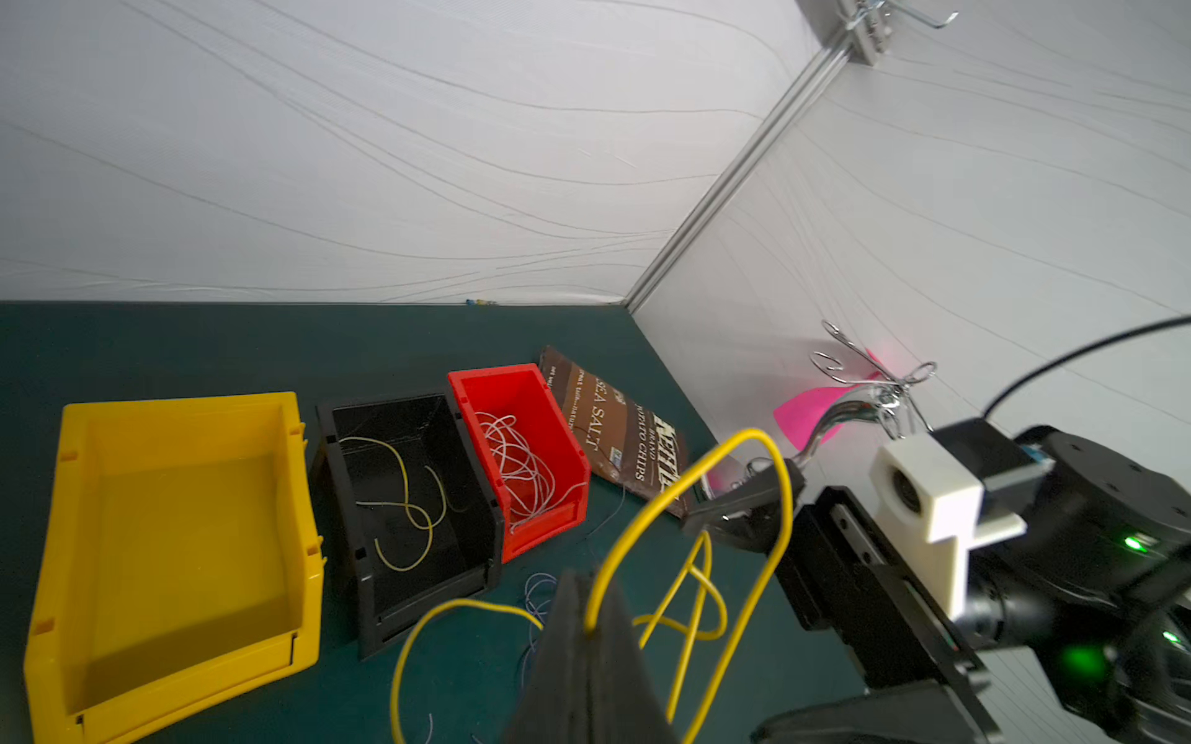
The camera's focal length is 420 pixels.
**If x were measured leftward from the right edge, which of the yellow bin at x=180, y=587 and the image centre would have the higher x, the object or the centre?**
The object

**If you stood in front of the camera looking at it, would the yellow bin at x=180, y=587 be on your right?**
Yes

